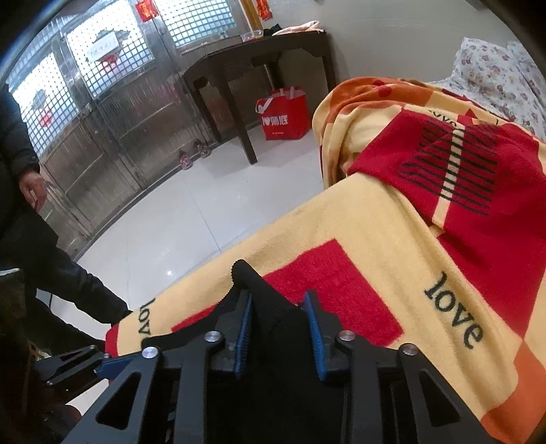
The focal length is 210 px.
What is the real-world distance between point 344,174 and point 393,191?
179mm

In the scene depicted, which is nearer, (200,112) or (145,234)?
(145,234)

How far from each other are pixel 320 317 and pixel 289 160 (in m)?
1.247

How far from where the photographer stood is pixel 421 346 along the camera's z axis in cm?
8.8

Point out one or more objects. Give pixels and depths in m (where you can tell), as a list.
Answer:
- black pants (253, 283): 0.124 m
- red shopping bag (283, 114): 1.238 m
- dark wooden table (256, 49)

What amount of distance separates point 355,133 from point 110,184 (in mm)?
2107

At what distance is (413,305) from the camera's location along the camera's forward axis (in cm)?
10.5

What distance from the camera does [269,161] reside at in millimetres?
1275

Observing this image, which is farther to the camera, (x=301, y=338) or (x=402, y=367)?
(x=301, y=338)

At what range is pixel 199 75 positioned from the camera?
3.195ft

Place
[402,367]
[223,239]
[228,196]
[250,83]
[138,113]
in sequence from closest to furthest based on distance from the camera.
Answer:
[402,367] → [223,239] → [228,196] → [138,113] → [250,83]

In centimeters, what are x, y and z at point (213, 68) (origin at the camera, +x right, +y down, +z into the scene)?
(-32.1, -91.8, 80.1)

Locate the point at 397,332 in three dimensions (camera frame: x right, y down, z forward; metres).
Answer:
(0.072, 0.053, 0.100)

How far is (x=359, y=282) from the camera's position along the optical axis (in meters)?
0.126

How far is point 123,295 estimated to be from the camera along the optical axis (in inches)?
37.75

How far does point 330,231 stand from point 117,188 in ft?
7.058

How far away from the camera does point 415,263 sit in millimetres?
119

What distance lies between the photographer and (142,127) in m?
1.405
